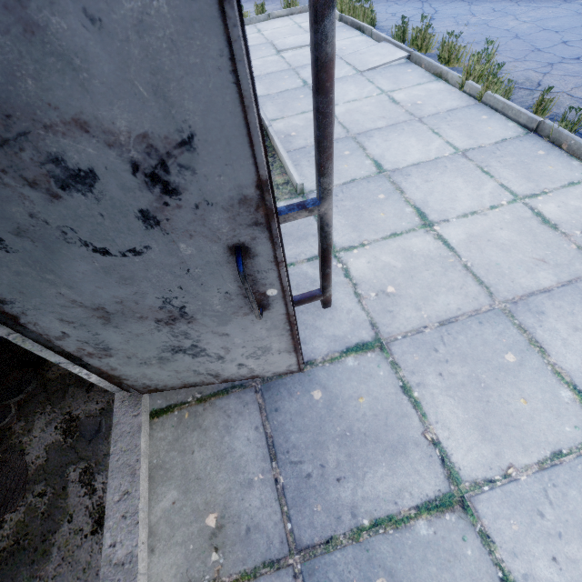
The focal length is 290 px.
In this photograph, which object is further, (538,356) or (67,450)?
(538,356)

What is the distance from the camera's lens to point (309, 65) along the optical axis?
5789mm

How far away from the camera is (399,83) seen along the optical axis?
16.0ft

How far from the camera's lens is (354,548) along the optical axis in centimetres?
156

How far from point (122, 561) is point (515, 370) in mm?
2648

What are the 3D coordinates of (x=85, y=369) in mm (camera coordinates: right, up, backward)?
(-1217, -467, -1728)

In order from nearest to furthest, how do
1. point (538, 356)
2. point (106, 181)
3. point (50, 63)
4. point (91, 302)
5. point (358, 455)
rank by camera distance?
point (50, 63)
point (106, 181)
point (91, 302)
point (358, 455)
point (538, 356)

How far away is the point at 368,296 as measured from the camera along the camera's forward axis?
2490 millimetres

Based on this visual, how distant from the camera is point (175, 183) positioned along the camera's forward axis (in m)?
0.81

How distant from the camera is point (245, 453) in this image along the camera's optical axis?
189 centimetres

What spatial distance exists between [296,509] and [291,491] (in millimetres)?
93

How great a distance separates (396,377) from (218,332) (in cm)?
132

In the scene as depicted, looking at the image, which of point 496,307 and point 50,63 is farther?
point 496,307

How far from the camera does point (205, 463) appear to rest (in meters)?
1.88

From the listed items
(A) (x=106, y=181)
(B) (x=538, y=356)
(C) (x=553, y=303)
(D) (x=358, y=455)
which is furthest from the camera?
(C) (x=553, y=303)

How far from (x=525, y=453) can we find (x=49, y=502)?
286cm

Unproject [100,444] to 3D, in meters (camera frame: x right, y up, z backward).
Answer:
(-1.26, -1.01, -1.92)

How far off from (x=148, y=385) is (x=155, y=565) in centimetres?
97

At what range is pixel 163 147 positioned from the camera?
2.39ft

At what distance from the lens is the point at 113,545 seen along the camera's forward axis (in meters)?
1.60

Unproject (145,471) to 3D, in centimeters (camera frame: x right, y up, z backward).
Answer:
(-93, -114, -185)

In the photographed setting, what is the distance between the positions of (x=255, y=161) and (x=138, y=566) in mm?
2088
